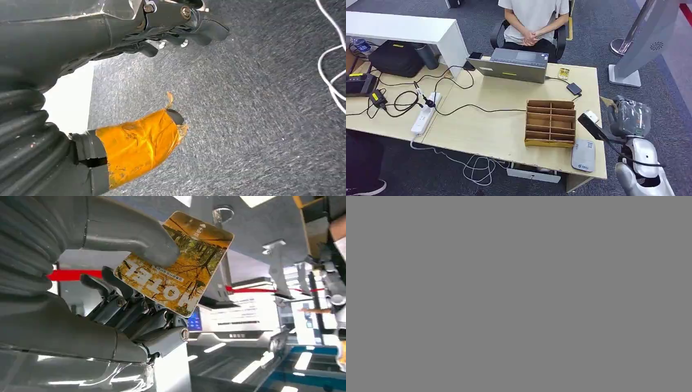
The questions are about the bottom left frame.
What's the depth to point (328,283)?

about 145 cm

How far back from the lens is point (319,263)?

about 149 cm

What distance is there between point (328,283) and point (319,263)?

about 18 cm

